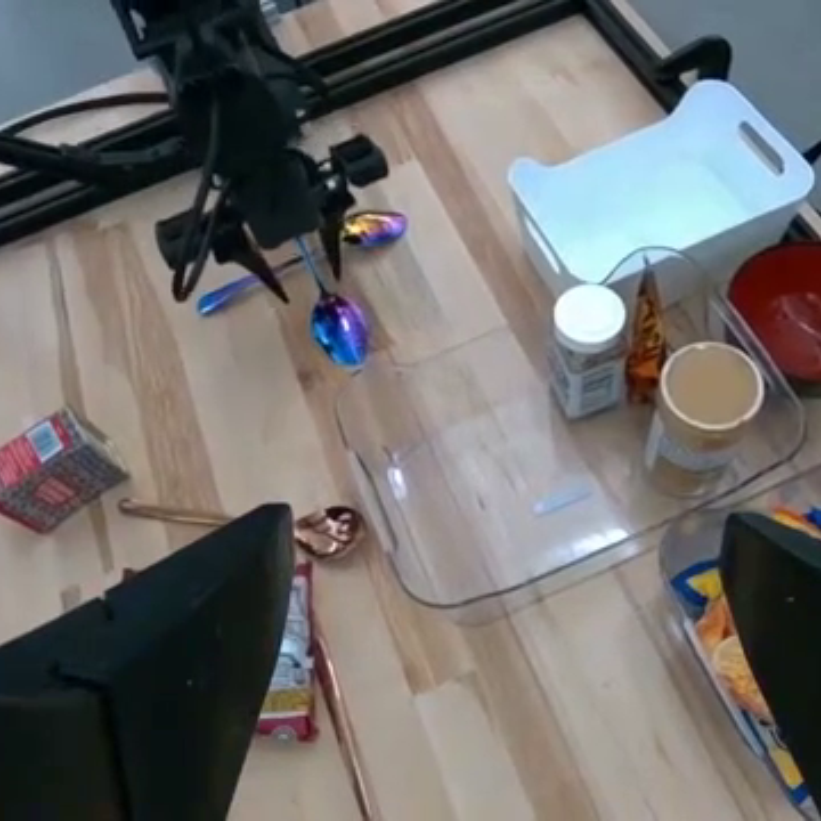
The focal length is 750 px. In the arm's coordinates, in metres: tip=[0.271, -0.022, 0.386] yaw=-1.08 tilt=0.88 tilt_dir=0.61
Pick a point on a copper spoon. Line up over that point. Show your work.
Copper spoon: at (334, 525)
Where the gripper would land: (550, 759)
Gap right in the picture ≈ -0.143 m
Gap up in the picture ≈ 0.152 m
Picture right, in the arm's axes = (cos(yaw), sin(yaw)) = (cos(-1.08), sin(-1.08)) = (0.471, -0.882)
Picture up, in the arm's axes = (-sin(yaw), cos(yaw)) = (0.882, 0.471)
Move = gap right × picture right + gap up × picture up = -0.143 × (0.471, -0.882) + 0.152 × (0.882, 0.471) = (0.067, 0.198) m
Goal = tip + move = (0.271, -0.022) + (0.067, 0.198) = (0.338, 0.176) m
Distance to move = √(0.067² + 0.198²) = 0.209 m
Lined up before moving (within 0.02 m)? 0.209 ≥ 0.02, so no
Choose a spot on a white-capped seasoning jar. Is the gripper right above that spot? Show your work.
White-capped seasoning jar: at (587, 352)
Where the gripper would land: (550, 759)
Gap right in the picture ≈ 0.040 m
Gap up in the picture ≈ 0.225 m
Picture right, in the arm's axes = (cos(yaw), sin(yaw)) = (cos(-1.08), sin(-1.08)) = (0.471, -0.882)
Picture up, in the arm's axes = (-sin(yaw), cos(yaw)) = (0.882, 0.471)
Move = gap right × picture right + gap up × picture up = 0.040 × (0.471, -0.882) + 0.225 × (0.882, 0.471) = (0.217, 0.071) m
Goal = tip + move = (0.271, -0.022) + (0.217, 0.071) = (0.488, 0.049) m
Distance to move = √(0.217² + 0.071²) = 0.228 m
Lined up (within 0.02 m)? 0.228 ≥ 0.02, so no
